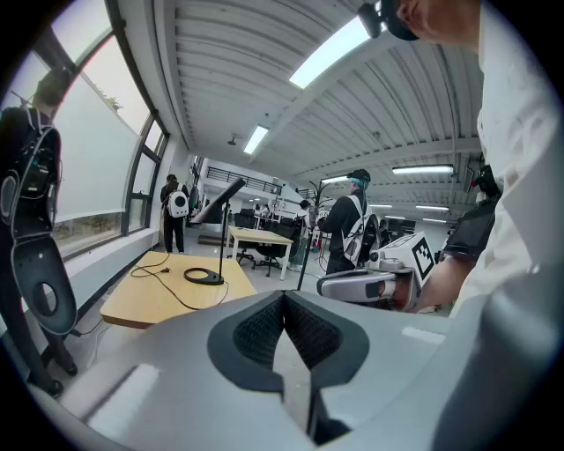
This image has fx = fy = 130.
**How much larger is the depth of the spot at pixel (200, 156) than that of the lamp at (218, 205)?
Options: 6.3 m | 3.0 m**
3.0 m

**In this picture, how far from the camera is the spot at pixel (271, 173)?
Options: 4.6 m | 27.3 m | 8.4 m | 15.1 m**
4.6 m

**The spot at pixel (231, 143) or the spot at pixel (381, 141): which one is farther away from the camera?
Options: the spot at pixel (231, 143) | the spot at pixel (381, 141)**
the spot at pixel (231, 143)

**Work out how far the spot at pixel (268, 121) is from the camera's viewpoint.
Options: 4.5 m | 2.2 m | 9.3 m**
2.2 m

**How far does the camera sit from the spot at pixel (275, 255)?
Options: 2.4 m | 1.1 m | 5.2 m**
2.4 m

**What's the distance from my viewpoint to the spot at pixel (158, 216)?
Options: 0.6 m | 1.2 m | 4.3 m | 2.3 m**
2.3 m

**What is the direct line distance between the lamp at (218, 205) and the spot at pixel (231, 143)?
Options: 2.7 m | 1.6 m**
2.7 m

